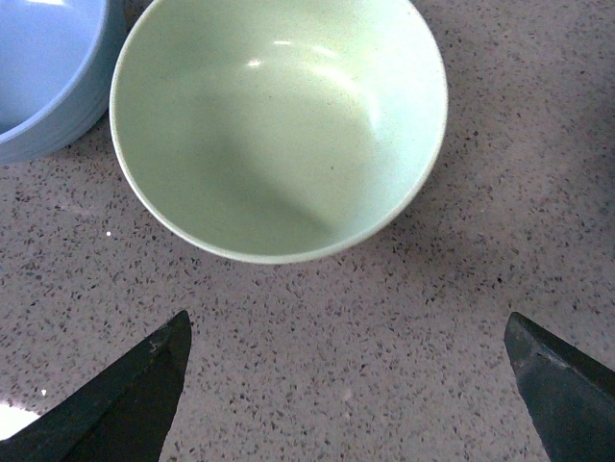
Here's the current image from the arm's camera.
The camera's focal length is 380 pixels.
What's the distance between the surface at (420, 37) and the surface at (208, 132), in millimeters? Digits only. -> 110
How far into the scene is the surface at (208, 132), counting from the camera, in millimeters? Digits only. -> 198
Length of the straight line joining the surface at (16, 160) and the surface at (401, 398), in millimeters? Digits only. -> 210
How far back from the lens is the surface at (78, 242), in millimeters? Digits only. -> 202
